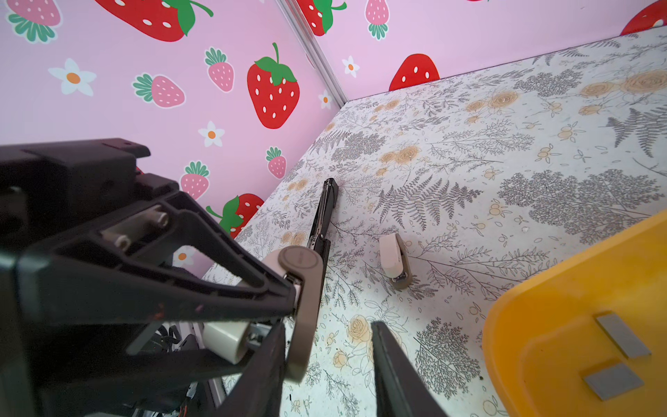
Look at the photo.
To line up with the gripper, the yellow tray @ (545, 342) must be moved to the left in this image.
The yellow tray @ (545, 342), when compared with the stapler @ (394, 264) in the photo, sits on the right.
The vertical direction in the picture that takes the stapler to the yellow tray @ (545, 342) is down.
